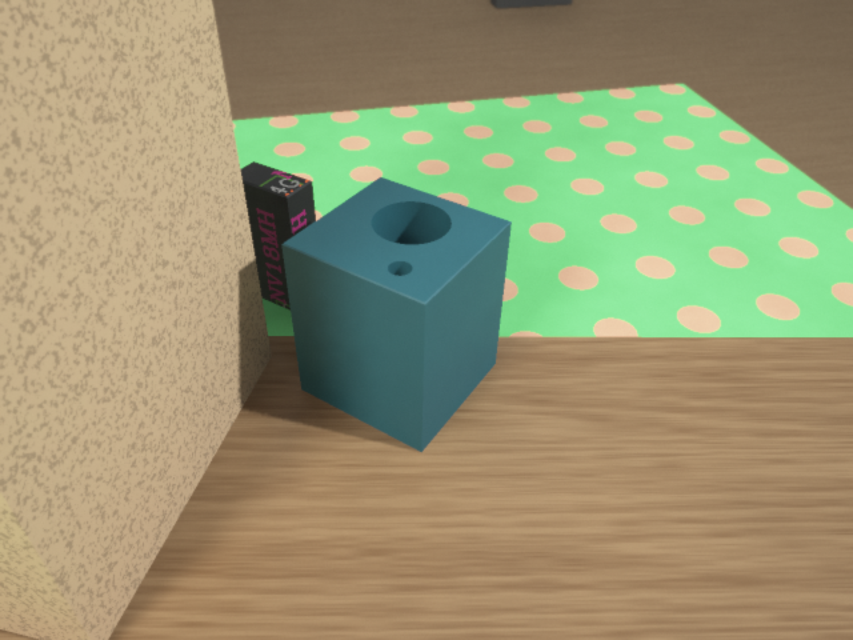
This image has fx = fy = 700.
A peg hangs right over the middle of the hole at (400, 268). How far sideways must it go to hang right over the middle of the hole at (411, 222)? about 0.030 meters
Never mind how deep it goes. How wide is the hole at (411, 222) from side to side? about 0.030 meters
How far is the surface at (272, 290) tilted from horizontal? about 90°
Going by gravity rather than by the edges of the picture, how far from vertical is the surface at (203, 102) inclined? about 0°
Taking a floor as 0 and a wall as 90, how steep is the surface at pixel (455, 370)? about 90°
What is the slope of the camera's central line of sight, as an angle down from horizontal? about 40°
